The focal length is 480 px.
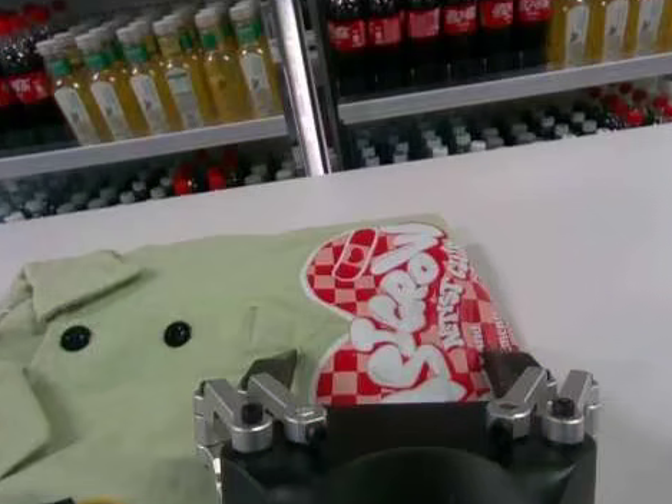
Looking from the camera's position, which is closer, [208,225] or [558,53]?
[208,225]

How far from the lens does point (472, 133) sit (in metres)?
1.105

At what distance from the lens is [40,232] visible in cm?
46.3

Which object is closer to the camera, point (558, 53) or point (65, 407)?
point (65, 407)

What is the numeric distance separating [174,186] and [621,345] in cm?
106.7

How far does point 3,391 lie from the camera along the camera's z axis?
0.732 feet

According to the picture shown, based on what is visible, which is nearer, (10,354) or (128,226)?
(10,354)

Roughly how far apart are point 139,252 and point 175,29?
2.494 feet

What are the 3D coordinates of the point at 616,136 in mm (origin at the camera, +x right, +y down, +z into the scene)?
(266, -109, 426)

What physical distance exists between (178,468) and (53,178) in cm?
126.1

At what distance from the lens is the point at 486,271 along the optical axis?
0.951 ft

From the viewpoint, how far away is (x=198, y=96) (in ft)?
3.121

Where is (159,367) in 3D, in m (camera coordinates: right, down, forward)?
(-0.083, 0.055, 0.233)

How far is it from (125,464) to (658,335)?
0.247 metres

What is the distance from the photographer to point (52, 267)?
0.291 m

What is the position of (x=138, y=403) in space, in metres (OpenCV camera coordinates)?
(-0.087, 0.067, 0.217)

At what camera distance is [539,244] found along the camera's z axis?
1.002 feet

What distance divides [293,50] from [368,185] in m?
0.455

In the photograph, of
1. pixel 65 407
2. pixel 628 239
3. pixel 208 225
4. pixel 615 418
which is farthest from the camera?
pixel 208 225

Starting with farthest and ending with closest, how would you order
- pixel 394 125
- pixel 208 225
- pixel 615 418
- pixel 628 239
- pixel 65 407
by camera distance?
pixel 394 125 > pixel 208 225 > pixel 628 239 > pixel 65 407 > pixel 615 418

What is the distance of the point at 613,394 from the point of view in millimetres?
199

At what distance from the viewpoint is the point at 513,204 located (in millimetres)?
355

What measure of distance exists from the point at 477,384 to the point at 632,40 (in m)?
0.967
